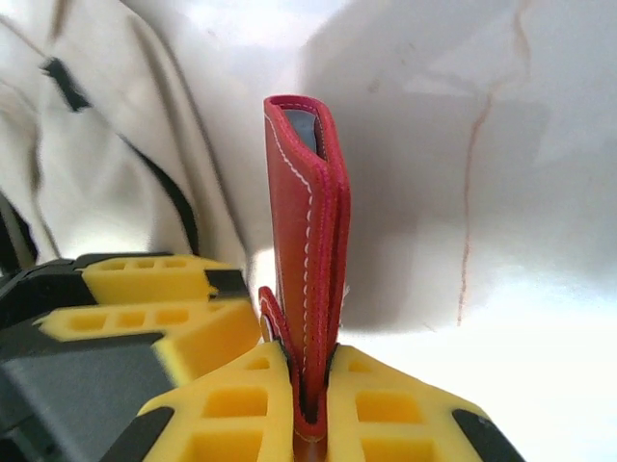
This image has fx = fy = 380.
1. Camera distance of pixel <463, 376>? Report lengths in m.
0.125 meters
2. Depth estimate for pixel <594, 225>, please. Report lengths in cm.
8.7 centimeters
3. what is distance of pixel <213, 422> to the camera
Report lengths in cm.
6.0 centimeters
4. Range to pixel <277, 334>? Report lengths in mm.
96 millimeters
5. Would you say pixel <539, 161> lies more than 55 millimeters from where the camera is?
yep
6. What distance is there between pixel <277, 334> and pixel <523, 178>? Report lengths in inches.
2.9 inches
